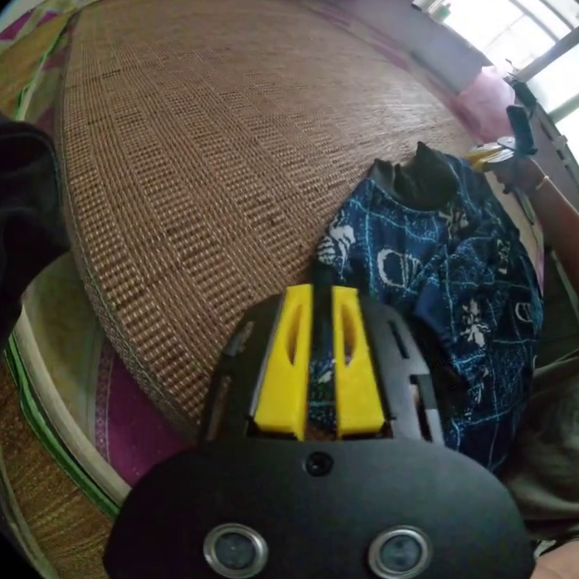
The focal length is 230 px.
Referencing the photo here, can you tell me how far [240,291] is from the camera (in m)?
0.19

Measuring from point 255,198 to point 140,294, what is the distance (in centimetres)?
13.3

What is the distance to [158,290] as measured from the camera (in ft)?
0.55

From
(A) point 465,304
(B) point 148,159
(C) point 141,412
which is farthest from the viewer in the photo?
(A) point 465,304

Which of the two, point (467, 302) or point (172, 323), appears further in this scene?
point (467, 302)

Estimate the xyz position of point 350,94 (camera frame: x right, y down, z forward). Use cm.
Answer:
(10.3, -37.8, 34.6)

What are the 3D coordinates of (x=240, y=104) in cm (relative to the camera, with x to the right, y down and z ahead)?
(-7.3, -24.0, 25.0)

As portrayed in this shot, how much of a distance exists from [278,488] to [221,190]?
223 millimetres

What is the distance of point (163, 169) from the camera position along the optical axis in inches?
7.60

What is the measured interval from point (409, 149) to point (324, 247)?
1.012 ft

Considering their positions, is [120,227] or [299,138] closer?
[120,227]

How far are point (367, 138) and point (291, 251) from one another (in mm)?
249

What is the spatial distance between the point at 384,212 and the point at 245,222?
165 mm

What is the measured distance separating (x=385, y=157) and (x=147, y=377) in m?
0.40

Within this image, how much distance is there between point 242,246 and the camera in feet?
0.66

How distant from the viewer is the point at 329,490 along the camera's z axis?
41 millimetres

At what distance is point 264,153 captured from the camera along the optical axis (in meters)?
0.24

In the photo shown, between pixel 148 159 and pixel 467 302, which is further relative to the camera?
pixel 467 302

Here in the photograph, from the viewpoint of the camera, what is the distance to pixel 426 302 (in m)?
0.23

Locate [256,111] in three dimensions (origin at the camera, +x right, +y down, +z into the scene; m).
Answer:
(-0.051, -0.231, 0.254)

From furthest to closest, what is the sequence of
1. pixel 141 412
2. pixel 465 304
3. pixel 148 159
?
pixel 465 304, pixel 148 159, pixel 141 412

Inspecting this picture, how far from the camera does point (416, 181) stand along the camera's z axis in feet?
0.97

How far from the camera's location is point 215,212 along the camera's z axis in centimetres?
19.9
